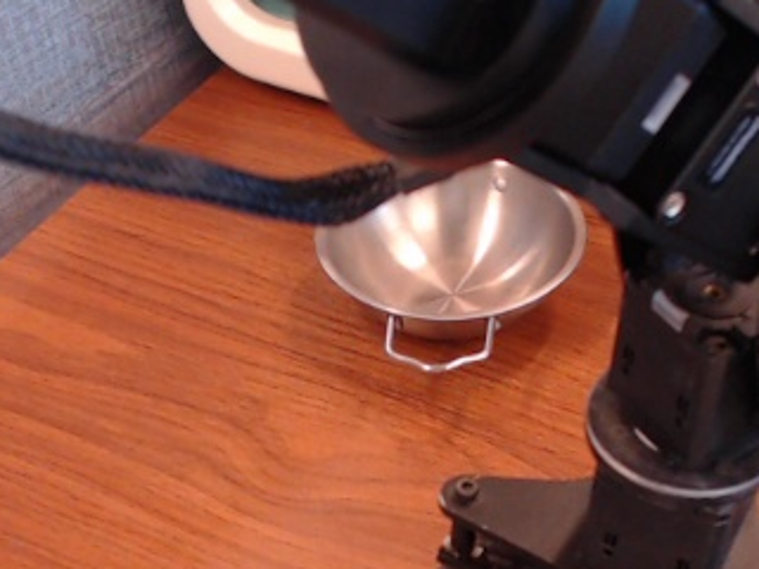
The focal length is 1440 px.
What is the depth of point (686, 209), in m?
0.204
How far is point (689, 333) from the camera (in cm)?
25.2
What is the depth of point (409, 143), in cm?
17.4
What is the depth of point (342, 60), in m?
0.173
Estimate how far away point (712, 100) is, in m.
0.200
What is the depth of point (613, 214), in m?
0.200
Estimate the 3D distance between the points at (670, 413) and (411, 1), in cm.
12.8
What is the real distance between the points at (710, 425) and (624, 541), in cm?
4.5
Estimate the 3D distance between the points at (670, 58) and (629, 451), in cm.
10.0
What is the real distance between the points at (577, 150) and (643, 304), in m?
0.073
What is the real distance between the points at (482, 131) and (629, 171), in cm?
3.9
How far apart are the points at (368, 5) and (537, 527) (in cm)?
18.2
